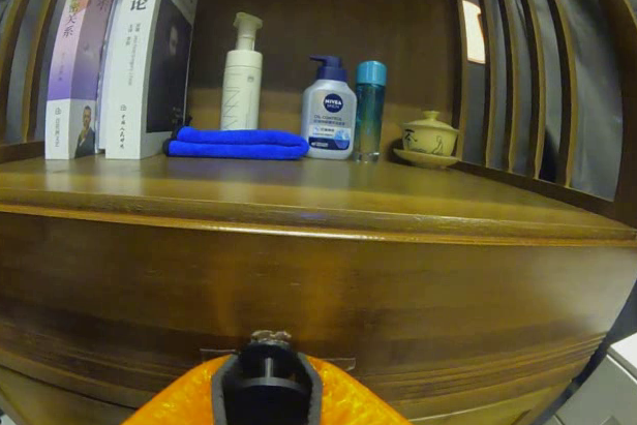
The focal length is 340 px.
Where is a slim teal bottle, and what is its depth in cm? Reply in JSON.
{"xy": [371, 74], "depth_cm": 34.8}
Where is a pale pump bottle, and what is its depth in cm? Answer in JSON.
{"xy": [242, 78], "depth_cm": 34.7}
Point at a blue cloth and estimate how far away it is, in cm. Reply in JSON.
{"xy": [233, 145], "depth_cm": 31.0}
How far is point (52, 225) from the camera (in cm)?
14.0
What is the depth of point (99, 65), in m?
0.27
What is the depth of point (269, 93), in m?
0.45
